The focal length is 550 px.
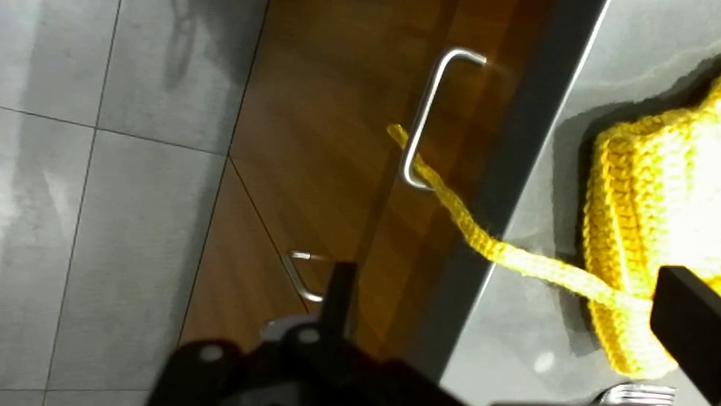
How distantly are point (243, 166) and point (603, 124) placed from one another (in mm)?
859

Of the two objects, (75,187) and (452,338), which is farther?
(75,187)

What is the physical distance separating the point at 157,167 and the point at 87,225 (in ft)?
0.647

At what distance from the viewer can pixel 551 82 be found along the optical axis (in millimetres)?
301

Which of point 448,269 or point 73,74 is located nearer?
point 448,269

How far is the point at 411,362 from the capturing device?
1.234 feet

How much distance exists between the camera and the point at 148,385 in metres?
1.480

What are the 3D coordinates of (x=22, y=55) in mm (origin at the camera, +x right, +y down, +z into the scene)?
(-625, -272, 1094)

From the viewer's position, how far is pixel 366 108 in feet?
1.855

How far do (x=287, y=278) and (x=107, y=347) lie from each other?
2.912 ft

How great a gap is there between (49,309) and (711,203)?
4.517 ft

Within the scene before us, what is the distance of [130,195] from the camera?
1273 millimetres

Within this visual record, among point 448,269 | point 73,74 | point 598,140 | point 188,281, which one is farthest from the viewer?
point 188,281

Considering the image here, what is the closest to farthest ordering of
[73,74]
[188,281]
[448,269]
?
1. [448,269]
2. [73,74]
3. [188,281]

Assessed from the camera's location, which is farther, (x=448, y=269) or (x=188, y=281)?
(x=188, y=281)

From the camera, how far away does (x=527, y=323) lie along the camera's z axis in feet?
1.149

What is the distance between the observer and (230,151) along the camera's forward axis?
1.255 m

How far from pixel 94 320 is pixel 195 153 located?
1.568 feet

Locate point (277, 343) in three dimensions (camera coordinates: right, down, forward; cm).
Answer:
(-1.8, 3.0, 11.9)

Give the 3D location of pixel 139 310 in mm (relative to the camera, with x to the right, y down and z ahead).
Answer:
(-539, 266, 1391)

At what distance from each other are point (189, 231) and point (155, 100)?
12.76 inches

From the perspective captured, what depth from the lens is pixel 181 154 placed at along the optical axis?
1.275 meters

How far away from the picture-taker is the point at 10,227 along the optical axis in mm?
1205
